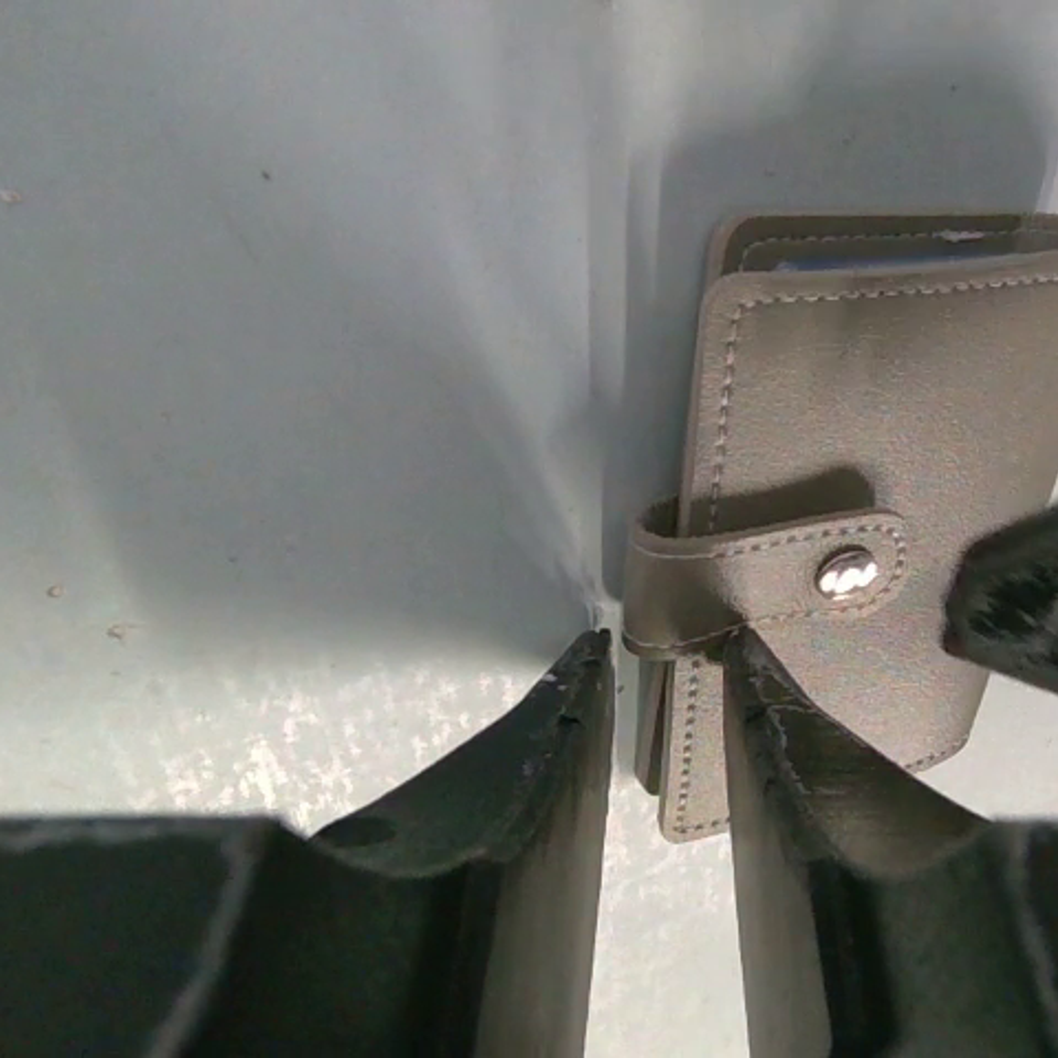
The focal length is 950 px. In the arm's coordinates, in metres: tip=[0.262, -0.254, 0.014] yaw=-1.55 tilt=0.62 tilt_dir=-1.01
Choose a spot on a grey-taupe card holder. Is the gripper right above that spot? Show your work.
Grey-taupe card holder: pixel (895, 329)
Where the gripper would land: (662, 651)
Error right in the image ≈ 0.034 m
Error up in the image ≈ 0.049 m
Image right, in the arm's axes = (cos(yaw), sin(yaw)) = (cos(-1.55), sin(-1.55)) = (0.021, -1.000)
Image up, in the arm's axes = (-sin(yaw), cos(yaw)) = (1.000, 0.021)
Move = error right × image right + error up × image up = 0.034 × (0.021, -1.000) + 0.049 × (1.000, 0.021) = (0.050, -0.033) m
New position = tip + move = (0.262, -0.254) + (0.050, -0.033) = (0.312, -0.287) m
Length of the move = √(0.050² + (-0.033)²) = 0.060 m
Lined up (within 0.02 m)? 0.060 ≥ 0.02, so no
